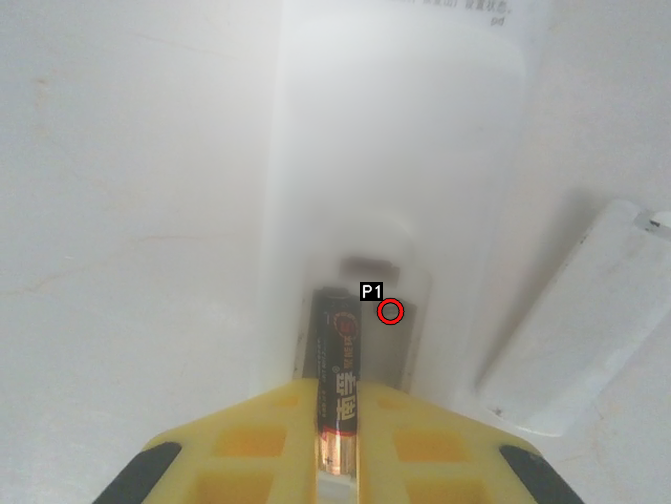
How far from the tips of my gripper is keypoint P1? 1.0 in
